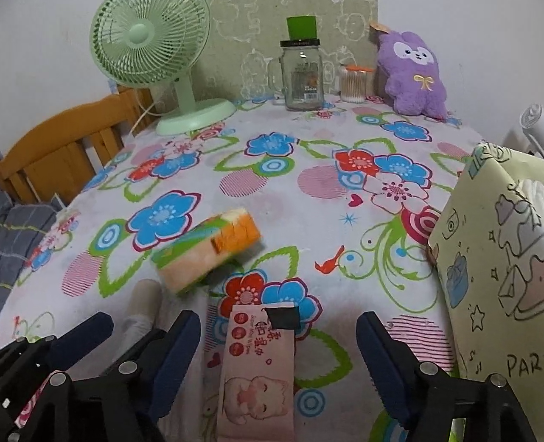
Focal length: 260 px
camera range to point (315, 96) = 43.4 cm
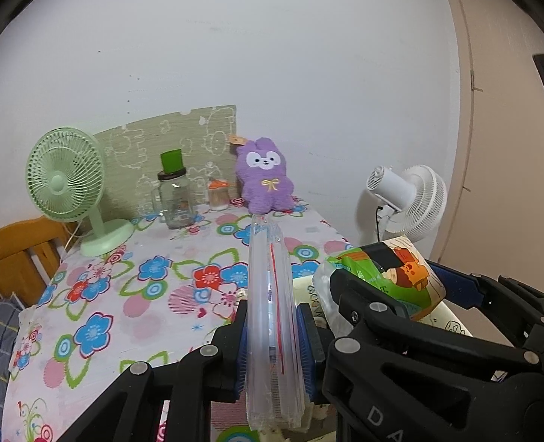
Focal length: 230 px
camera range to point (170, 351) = 24.0 cm
